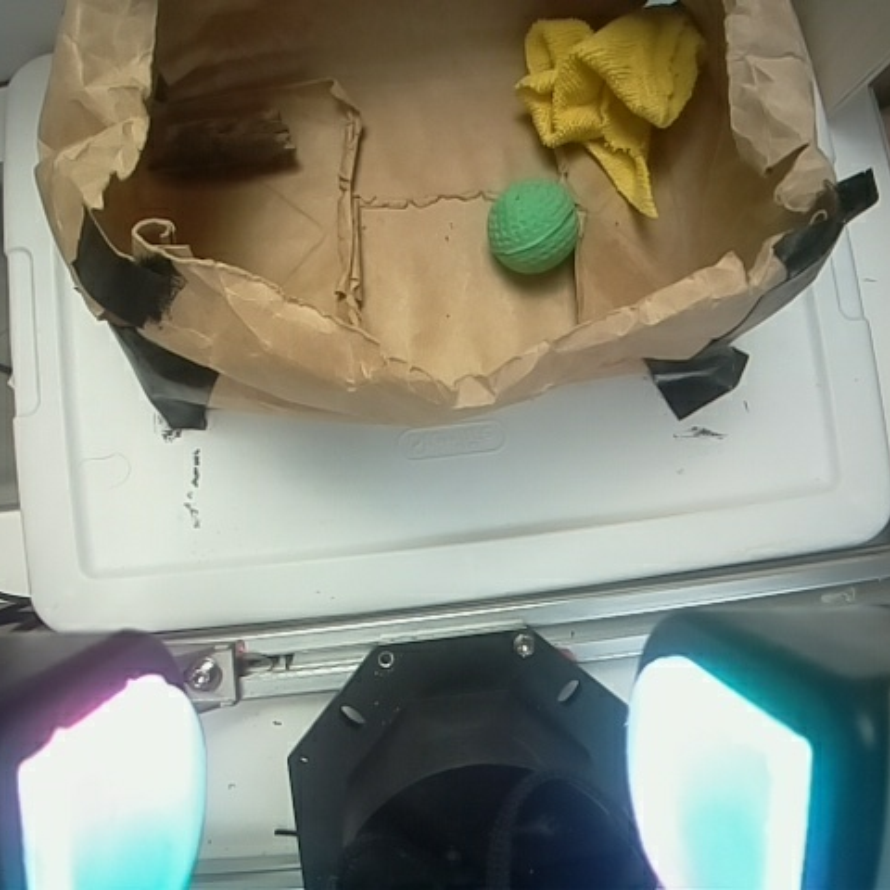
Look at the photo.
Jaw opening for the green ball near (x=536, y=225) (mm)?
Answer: 39mm
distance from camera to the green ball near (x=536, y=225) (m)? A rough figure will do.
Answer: 0.25m
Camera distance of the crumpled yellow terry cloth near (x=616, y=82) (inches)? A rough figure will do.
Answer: 10in
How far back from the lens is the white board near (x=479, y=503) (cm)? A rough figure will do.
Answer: 28cm
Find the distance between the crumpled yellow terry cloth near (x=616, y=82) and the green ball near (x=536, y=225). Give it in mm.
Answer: 72mm
